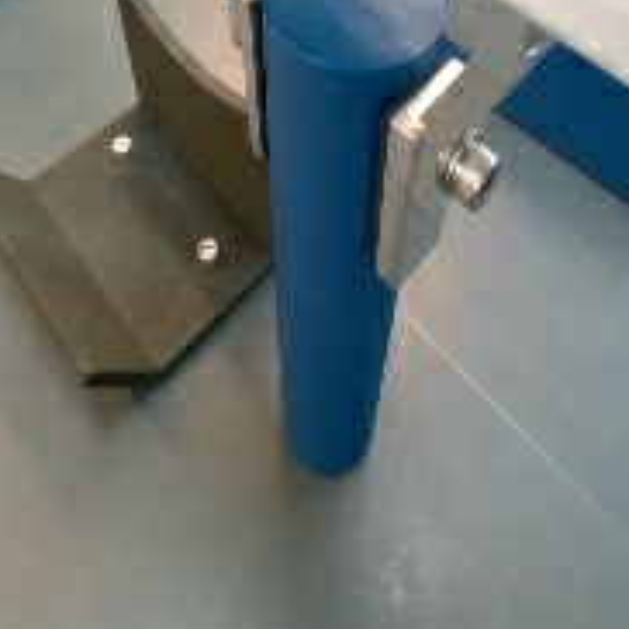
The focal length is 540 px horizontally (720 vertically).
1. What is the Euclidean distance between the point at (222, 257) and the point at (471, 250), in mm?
Best guess: 127 mm.
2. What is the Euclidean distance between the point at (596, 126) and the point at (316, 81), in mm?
Best guess: 237 mm.
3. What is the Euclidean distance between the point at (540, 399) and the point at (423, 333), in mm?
Best guess: 57 mm.
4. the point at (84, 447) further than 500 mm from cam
No.
